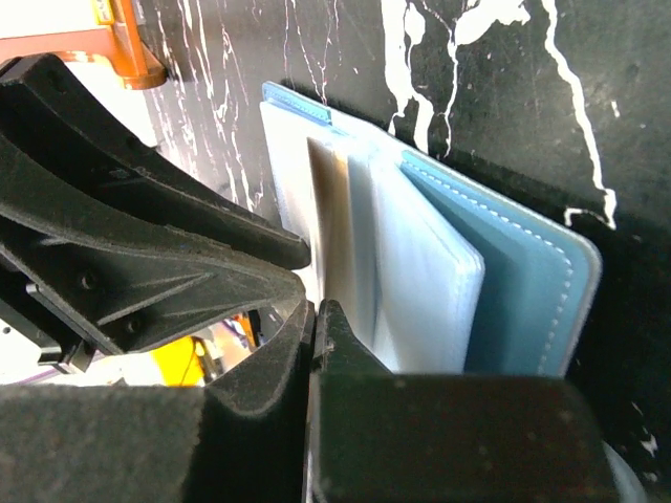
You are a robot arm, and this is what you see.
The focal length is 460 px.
camera distance: point x=77, y=365 less than point x=4, y=209?
No.

camera distance: point x=297, y=91 less than point x=121, y=72?
Yes.

camera distance: point x=663, y=428 less than point x=105, y=270?
Yes.

What distance separates point x=77, y=365 from point x=663, y=428? Measure in m.
Approx. 0.187 meters.

